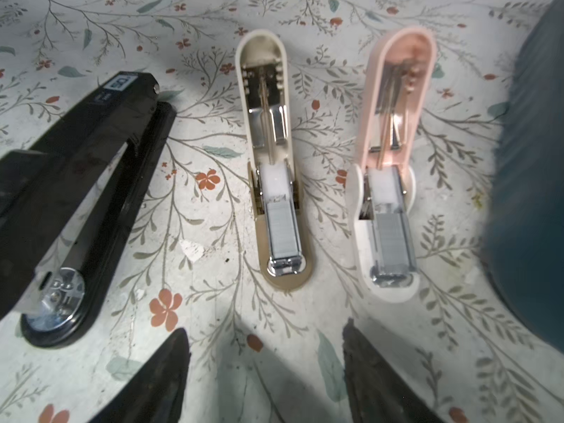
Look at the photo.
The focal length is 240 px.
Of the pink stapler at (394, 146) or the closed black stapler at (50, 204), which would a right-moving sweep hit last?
the pink stapler
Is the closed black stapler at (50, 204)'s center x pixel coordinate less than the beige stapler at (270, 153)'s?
yes
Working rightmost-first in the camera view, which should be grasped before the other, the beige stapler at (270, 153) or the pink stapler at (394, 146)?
the pink stapler
